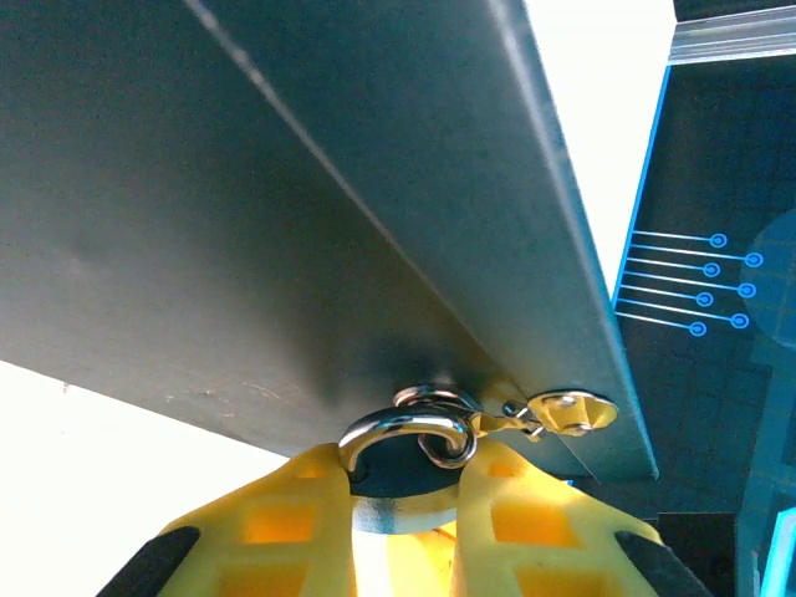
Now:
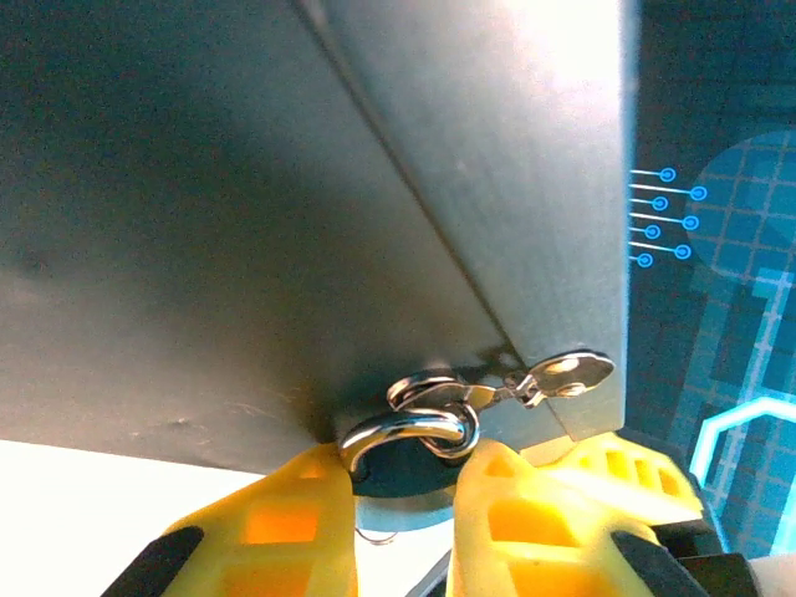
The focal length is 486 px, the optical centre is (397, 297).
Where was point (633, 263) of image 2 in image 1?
[683, 331]
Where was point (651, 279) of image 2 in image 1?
[706, 349]
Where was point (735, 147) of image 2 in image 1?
[791, 213]
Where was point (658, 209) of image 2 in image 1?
[710, 276]
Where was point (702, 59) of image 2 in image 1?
[747, 127]
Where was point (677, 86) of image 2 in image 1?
[722, 153]
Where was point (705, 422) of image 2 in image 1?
[781, 514]
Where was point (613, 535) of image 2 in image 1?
on the gripper
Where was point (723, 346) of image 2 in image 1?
[795, 426]
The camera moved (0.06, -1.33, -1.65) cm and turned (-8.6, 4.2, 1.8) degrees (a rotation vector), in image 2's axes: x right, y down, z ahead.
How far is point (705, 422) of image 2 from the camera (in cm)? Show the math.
Match in image 1: (781, 514)
Lens distortion: small
Without the rotation = (781, 514) rotated by (8.6, -4.2, -1.8) degrees = (714, 413)
Shift in x = 714 - 705 = 9 px, too small to triangulate
Depth ≈ 58.2 cm
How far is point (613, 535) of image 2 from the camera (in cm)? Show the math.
Match in image 1: it moves with the camera, so can't triangulate
Depth ≈ 6.0 cm
